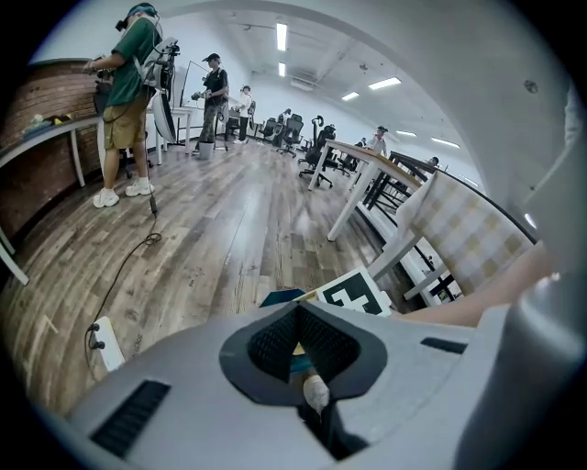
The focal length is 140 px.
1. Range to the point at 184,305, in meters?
Somewhere near 0.48 meters.
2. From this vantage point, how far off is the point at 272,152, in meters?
I'd say 3.79 meters.
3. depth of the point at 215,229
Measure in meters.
About 0.88 meters.
